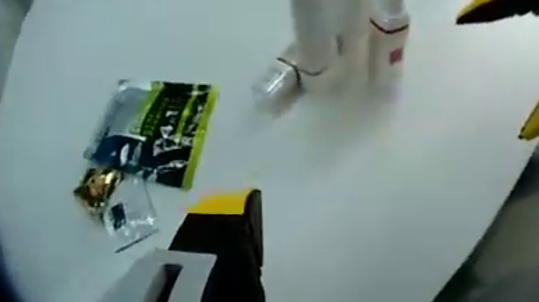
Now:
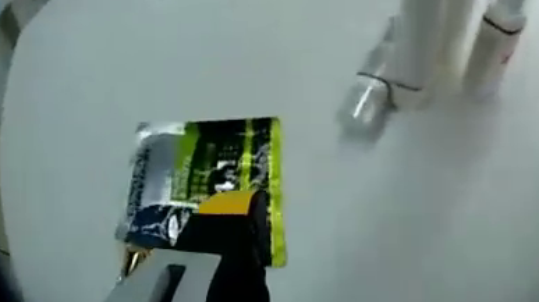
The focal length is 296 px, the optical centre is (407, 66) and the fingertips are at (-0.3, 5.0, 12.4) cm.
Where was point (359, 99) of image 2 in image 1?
[275, 79]
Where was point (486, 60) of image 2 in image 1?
[375, 55]
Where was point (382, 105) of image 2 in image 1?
[291, 85]
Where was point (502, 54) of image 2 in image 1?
[388, 51]
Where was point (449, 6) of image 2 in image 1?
[336, 6]
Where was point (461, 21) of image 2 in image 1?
[357, 21]
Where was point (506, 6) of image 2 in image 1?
[385, 7]
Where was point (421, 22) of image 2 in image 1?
[306, 18]
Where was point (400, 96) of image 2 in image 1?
[306, 80]
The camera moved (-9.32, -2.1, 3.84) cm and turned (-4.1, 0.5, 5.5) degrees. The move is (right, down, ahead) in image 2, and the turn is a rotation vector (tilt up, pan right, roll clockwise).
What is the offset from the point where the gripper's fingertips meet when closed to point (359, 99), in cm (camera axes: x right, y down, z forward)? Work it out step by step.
In image 1: (275, 79)
Lens distortion: too large to triangulate
Depth by eye: about 22.4 cm
Right of the camera = (x - centre x) * depth / focal length = (359 - 407) * 22.4 / 296 = -3.6 cm
Down from the camera = (y - centre y) * depth / focal length = (99 - 66) * 22.4 / 296 = 2.5 cm
Offset = (right, down, depth) - fingertips = (-3.6, 2.5, 22.4) - (-0.3, 5.0, 12.4) = (-3.3, -2.5, 10.0) cm
If I closed now, would that point be between the fingertips? no
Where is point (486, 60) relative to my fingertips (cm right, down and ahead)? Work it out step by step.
In image 1: (375, 55)
Lens distortion: small
With the camera's turn undone = (375, 55) rotated by (4.1, -0.5, -5.5) degrees = (370, 37)
Disparity in x = 370 - 486 = -116 px
Pixels from centre = 370 - 407 = -37 px
Depth = (focal length * move right - pixels from centre * move ahead) / disparity = (296 * (-9.32) - (-37) * 3.84) / (-116) = (-2758.72 - (-142.08)) / (-116) = -2616.64 / (-116) = 22.6 cm
Right of the camera: about 6.2 cm
Down from the camera: about -0.4 cm
Offset = (right, down, depth) - fingertips = (6.2, -0.4, 22.6) - (-0.3, 5.0, 12.4) = (6.5, -5.4, 10.2) cm
If I closed now, would that point be between the fingertips? no
